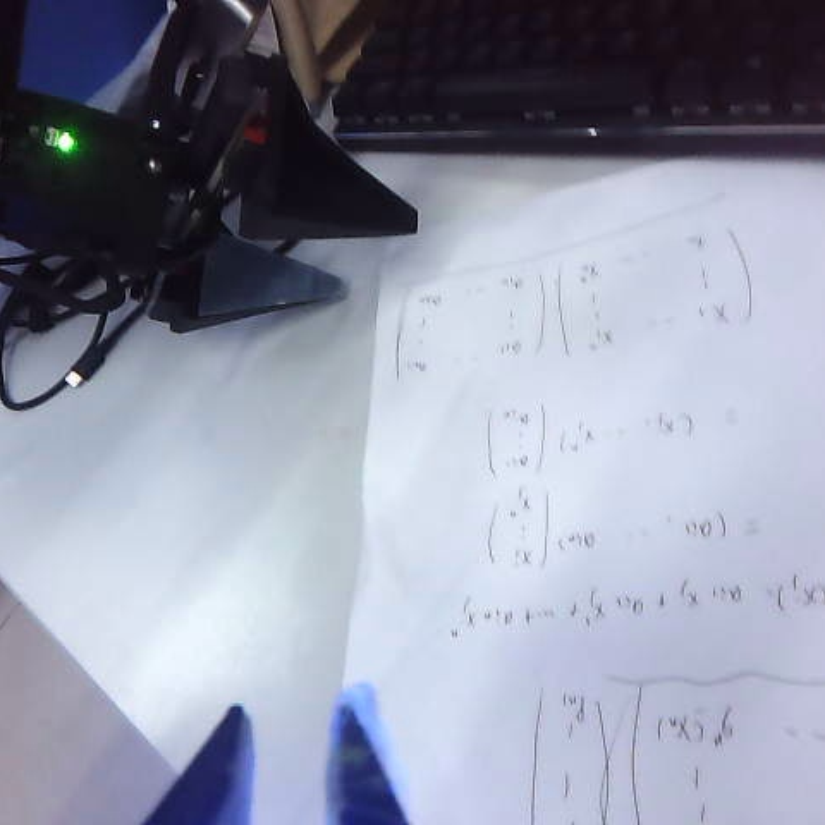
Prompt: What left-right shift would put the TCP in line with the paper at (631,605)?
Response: Right: 9.6 centimetres

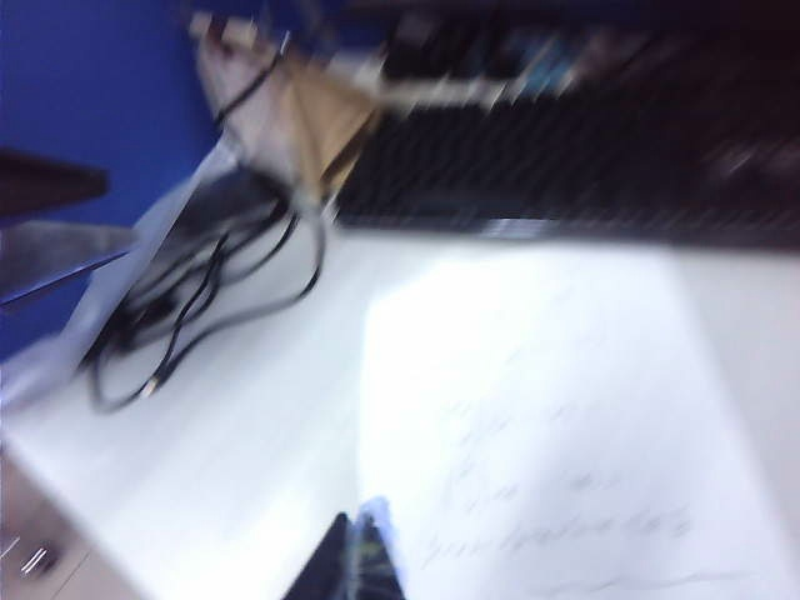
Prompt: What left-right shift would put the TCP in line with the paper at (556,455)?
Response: Right: 8.8 centimetres

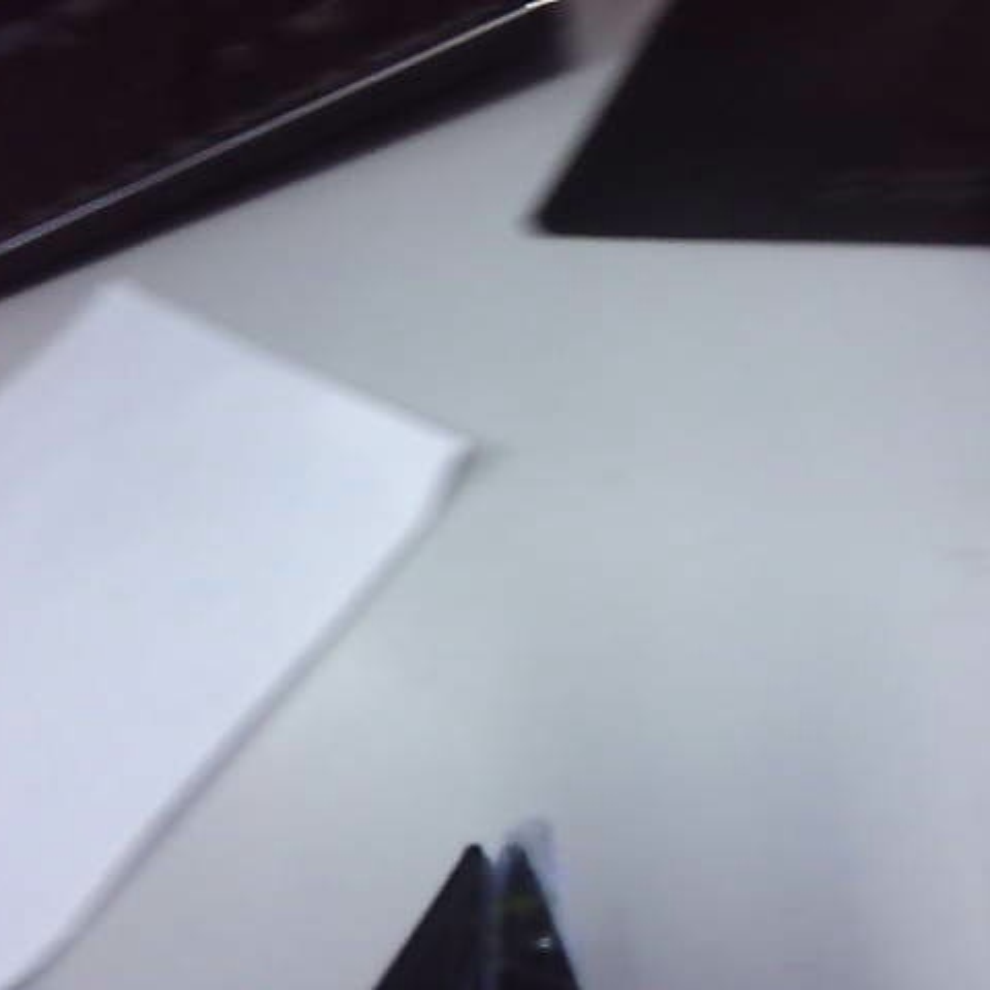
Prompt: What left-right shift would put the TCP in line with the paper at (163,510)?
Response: Left: 11.8 centimetres

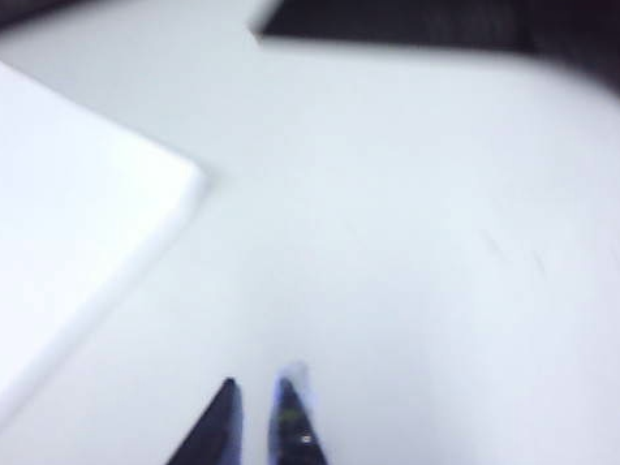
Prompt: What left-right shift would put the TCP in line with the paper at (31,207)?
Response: Left: 12.7 centimetres

